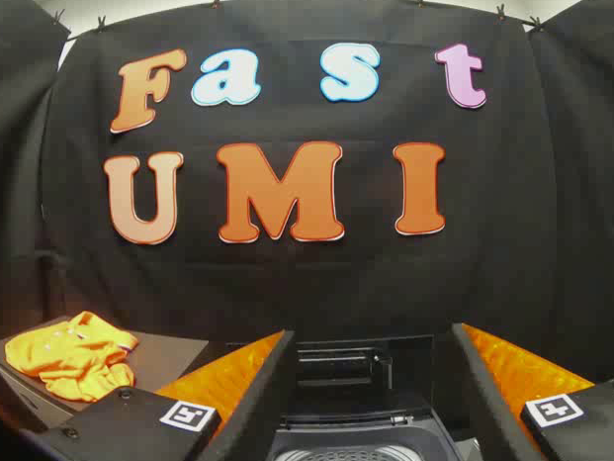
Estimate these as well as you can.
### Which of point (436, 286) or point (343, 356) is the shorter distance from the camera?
point (343, 356)

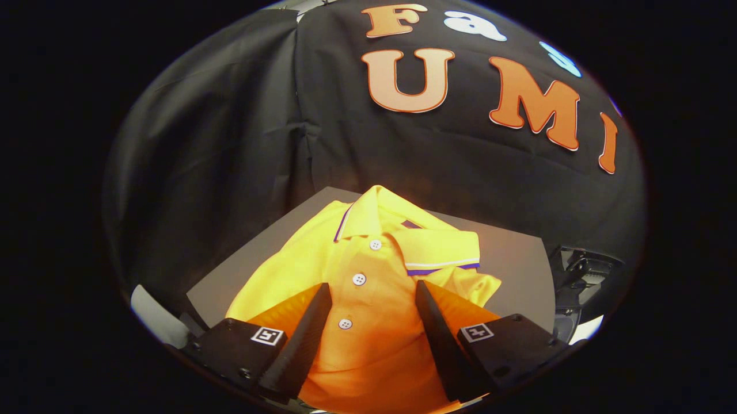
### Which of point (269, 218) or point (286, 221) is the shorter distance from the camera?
point (286, 221)

